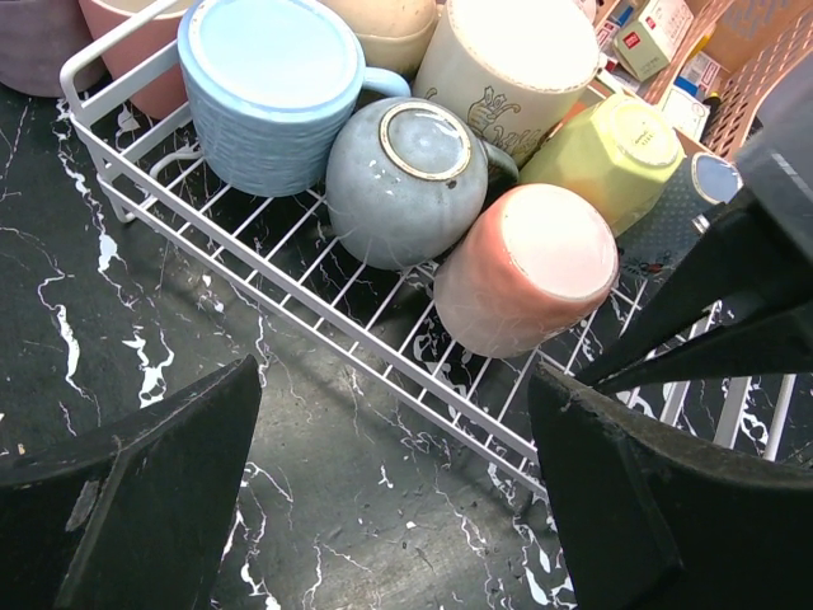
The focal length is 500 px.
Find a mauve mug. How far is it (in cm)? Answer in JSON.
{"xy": [43, 32], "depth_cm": 31.4}
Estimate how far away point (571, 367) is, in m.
0.404
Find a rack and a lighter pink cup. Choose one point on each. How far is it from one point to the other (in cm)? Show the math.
Rack: pixel (422, 378), depth: about 25.3 cm
Lighter pink cup: pixel (531, 270), depth: about 25.9 cm
Difference in the image plane: about 7.9 cm
Depth difference = 25.9 - 25.3 = 0.6 cm
Straight-line distance = sqrt(difference in the image plane^2 + depth difference^2) = sqrt(7.9^2 + 0.6^2) = 7.9 cm
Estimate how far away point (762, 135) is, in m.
0.111
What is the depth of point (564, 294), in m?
0.259
